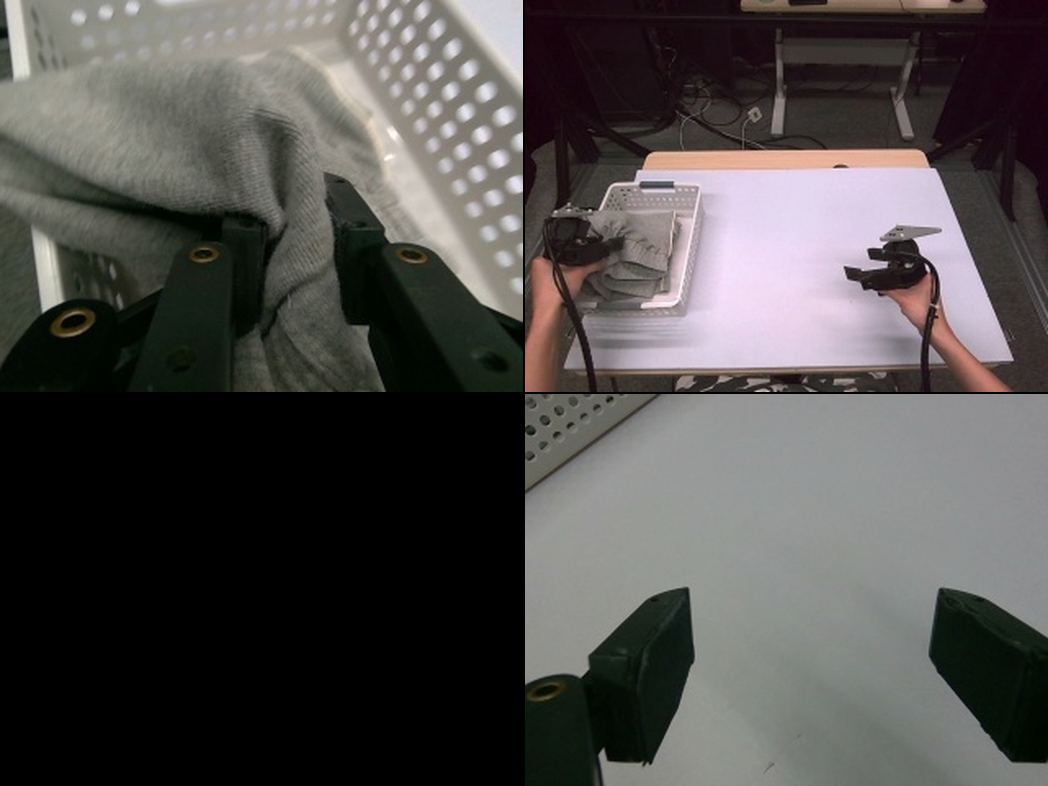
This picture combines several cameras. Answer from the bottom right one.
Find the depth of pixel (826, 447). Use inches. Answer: 10.7
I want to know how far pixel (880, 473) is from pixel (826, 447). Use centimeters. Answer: 5.2
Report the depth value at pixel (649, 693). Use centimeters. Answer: 6.9
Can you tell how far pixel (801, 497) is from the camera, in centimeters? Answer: 24.8
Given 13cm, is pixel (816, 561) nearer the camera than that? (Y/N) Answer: N.
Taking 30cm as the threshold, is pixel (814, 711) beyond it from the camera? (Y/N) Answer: N.
